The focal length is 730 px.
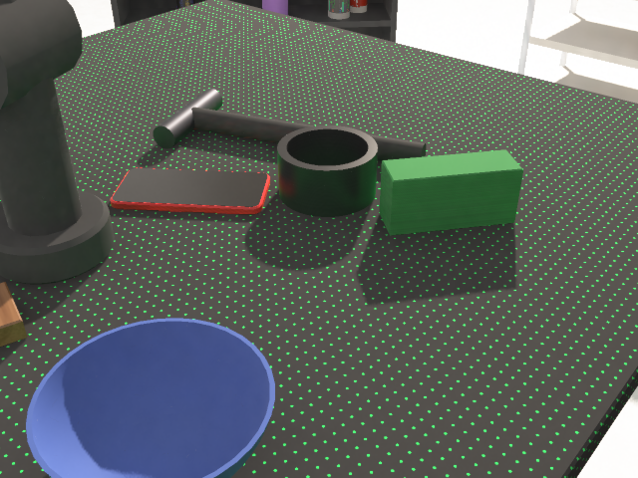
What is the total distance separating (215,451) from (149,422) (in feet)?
0.165

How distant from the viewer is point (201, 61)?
100.1 cm

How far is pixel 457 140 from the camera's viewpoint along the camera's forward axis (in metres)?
0.791

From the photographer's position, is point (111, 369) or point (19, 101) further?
point (19, 101)

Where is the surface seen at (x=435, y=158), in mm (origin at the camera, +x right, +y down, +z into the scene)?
(102, -70, 638)

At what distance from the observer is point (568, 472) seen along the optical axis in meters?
0.429

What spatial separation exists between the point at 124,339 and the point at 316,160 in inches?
12.61

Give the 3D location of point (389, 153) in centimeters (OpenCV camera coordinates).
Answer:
(7.1, -8.6, 73.3)

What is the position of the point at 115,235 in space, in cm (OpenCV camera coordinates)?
(-18.0, -0.3, 63.9)

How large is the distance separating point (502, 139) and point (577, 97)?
6.44 inches

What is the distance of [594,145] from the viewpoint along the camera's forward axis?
779 mm

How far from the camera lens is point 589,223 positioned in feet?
2.136

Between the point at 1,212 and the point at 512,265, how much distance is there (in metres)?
0.427

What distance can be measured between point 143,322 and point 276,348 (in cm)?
10.0

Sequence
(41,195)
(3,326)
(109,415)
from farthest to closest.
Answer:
(41,195) > (3,326) > (109,415)

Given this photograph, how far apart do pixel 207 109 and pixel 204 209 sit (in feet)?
0.657

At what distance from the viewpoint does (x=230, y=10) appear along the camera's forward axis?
3.932 ft

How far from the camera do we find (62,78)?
952 millimetres

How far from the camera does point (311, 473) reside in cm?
42.7

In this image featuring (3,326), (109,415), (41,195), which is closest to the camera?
(109,415)

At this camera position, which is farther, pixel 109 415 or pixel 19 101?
pixel 19 101

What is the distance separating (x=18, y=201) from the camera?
1.832 ft
